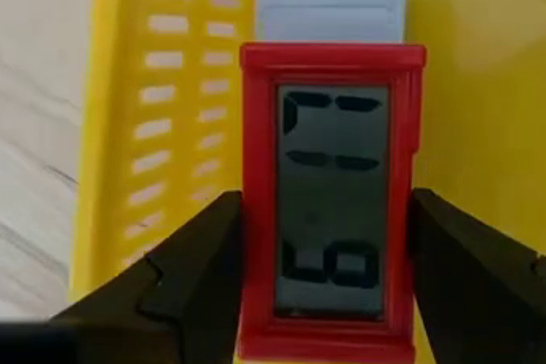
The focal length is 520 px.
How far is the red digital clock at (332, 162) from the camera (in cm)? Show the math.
Physical size ≈ 6.0 cm
Edges: (331, 361), (333, 43)
Size in the image = √((333 − 331)² + (361 − 43)²) = 318 px
Distance from the camera = focal length × physical size / size in the image = 520 × 6.0 / 318 = 9.8 cm
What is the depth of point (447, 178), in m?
0.134
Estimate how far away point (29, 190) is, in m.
0.160
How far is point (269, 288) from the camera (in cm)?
10.1
